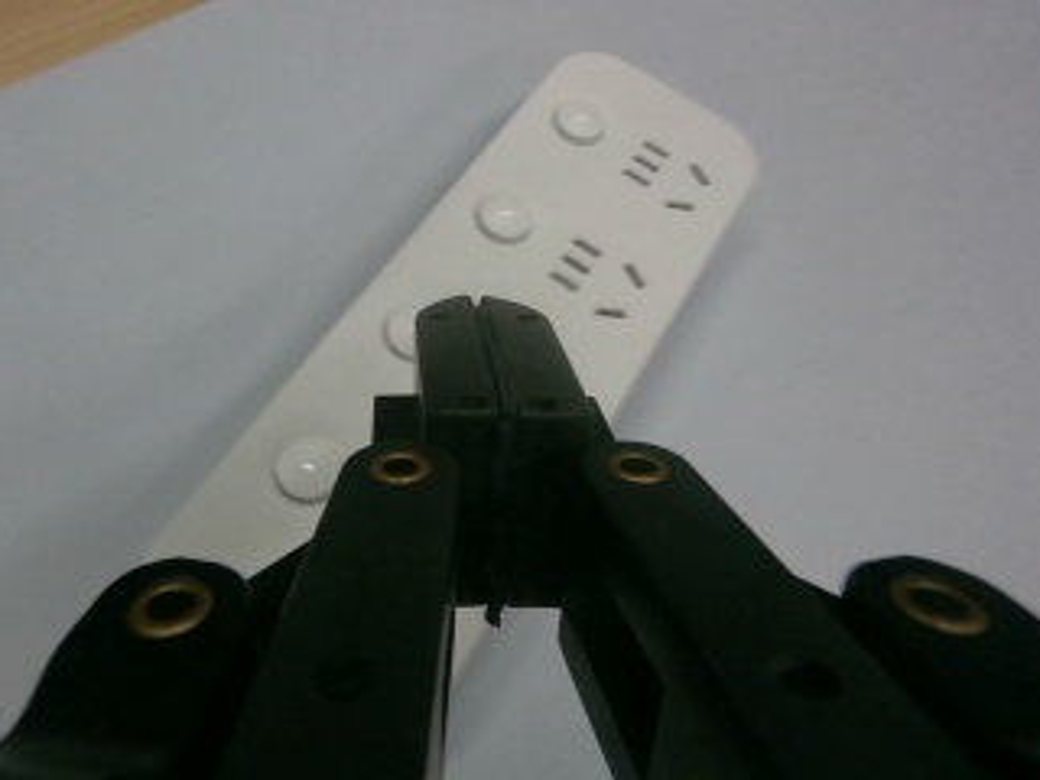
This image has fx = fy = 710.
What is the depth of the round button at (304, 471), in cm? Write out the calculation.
True size ~ 1.4 cm
Edge pixels: (292, 499), (319, 440)
Size in pixels = sqrt((319 - 292)**2 + (499 - 440)**2) = 65 px
Depth = focal length * true size / size in pixels = 710 * 1.4 / 65 = 15.3 cm
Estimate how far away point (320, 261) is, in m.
0.210
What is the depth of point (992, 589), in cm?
6.2
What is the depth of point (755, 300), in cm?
22.5
